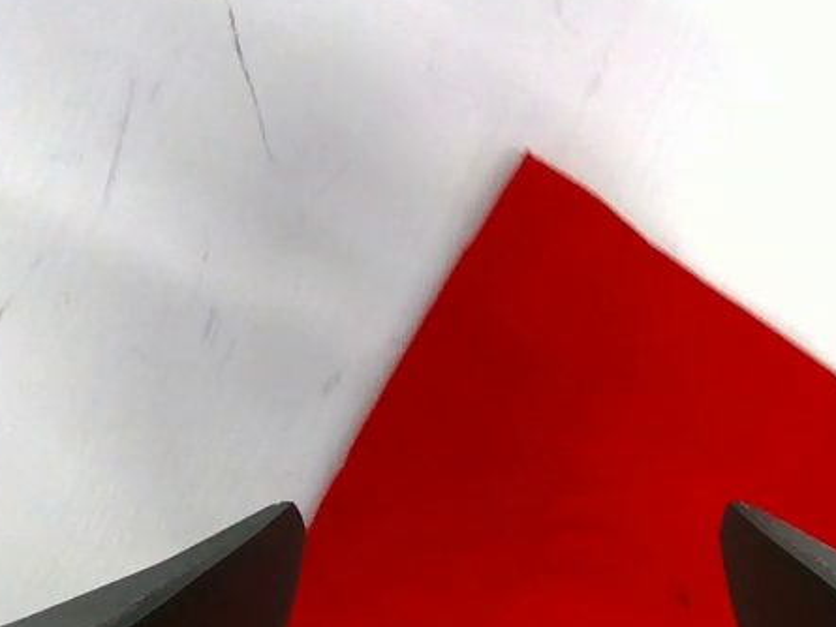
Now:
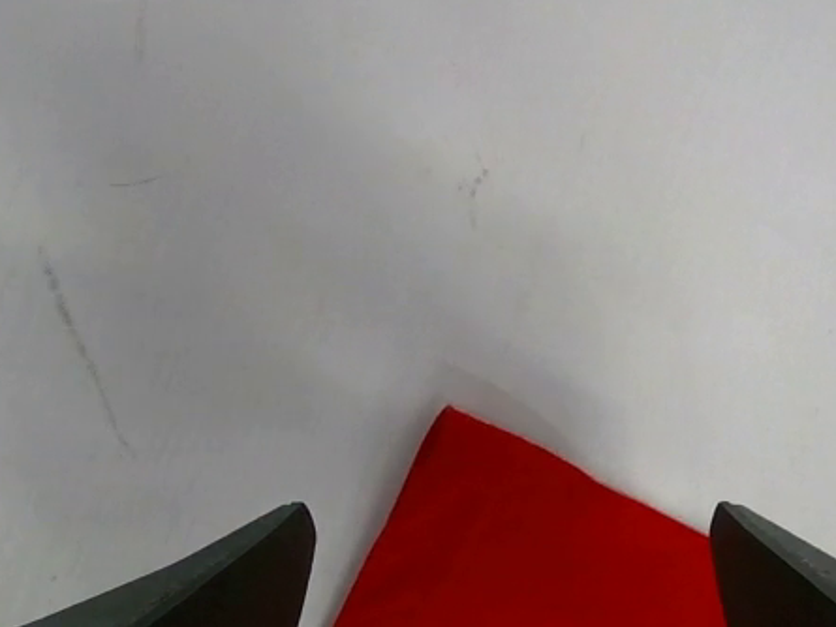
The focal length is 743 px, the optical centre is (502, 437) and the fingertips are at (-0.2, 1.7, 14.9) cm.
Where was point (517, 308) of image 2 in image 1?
[590, 85]
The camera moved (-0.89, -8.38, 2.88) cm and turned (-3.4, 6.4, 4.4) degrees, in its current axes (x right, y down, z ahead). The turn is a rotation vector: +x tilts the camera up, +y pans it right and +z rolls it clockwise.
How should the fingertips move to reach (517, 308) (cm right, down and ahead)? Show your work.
In image 1: (590, 85)
Lens distortion: small
With the camera's turn undone = (590, 85) rotated by (3.4, -6.4, -4.4) degrees = (478, 29)
Shift in y = 29 − 308 = -279 px
Pixels from centre = 29 − 437 = -408 px
Depth = (focal length × move down − pixels from centre × move ahead) ÷ shift = (743 × (-8.38) − (-408) × 2.88) ÷ (-279) = (-6226.34 − (-1175.04)) ÷ (-279) = -5051.3 ÷ (-279) = 18.1 cm
Right of the camera = (x − centre x) × depth ÷ focal length = (517 − 502) × 18.1 ÷ 743 = 0.4 cm
Down from the camera = (y − centre y) × depth ÷ focal length = (308 − 437) × 18.1 ÷ 743 = -3.1 cm
Offset = (right, down, depth) − fingertips = (0.4, -3.1, 18.1) − (-0.2, 1.7, 14.9) = (0.6, -4.8, 3.2) cm
Between the fingers? no
